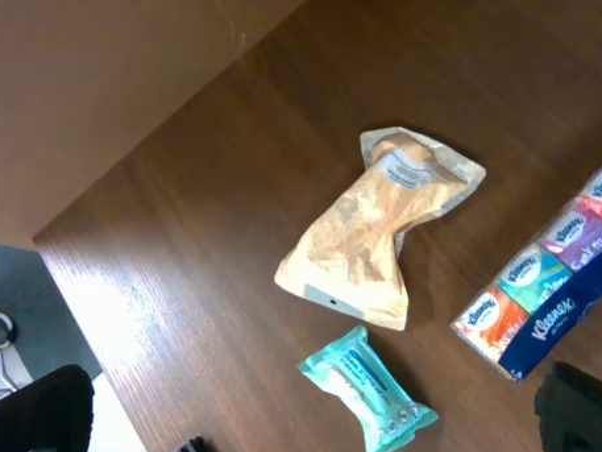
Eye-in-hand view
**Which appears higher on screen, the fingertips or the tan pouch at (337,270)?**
In the photo, the tan pouch at (337,270) appears higher than the fingertips.

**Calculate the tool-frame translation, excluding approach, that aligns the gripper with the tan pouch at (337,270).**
The sideways and vertical offset from the gripper's axis to the tan pouch at (337,270) is 0.7 cm to the right and 15.2 cm down.

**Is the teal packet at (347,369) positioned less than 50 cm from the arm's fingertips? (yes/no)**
yes

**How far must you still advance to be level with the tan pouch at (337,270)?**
31.1 cm from the fingertips.

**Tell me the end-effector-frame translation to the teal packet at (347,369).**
You'd move 1.5 cm to the right, 21.9 cm down and 24.0 cm forward.

